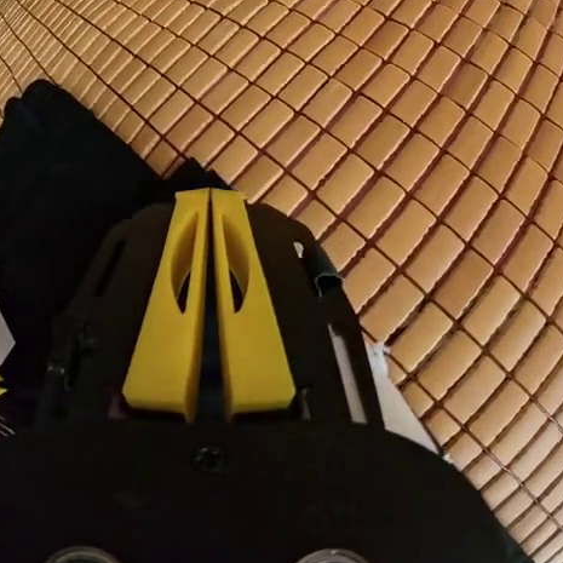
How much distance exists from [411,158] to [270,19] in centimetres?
19.4

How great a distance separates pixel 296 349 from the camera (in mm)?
75

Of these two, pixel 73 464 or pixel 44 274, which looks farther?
pixel 44 274

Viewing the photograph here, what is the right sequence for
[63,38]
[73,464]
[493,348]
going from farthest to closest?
[63,38] → [493,348] → [73,464]

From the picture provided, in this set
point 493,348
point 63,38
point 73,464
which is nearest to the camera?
point 73,464

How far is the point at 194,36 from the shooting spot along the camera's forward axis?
0.907 feet

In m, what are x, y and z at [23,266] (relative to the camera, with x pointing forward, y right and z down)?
(0.290, -0.268, 0.000)

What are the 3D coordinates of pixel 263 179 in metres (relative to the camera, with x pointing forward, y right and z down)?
(0.262, -0.013, -0.081)

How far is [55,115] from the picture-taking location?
0.926 ft

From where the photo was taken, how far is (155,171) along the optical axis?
0.28 m

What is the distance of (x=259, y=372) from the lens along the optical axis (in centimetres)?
7.0

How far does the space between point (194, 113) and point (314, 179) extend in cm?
12.9

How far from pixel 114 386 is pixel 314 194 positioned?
0.22 metres

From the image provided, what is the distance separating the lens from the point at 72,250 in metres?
0.28

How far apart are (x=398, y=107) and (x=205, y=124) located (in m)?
0.17

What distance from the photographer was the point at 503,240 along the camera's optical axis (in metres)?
0.23

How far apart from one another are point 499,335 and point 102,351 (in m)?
0.26

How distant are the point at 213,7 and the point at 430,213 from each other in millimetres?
302

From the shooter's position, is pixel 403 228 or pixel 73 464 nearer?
pixel 73 464

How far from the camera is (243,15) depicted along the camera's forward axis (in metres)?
0.27

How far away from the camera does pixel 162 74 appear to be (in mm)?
280

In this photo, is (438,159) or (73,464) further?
(438,159)

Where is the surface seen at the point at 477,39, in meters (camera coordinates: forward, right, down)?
(0.237, 0.199, -0.204)
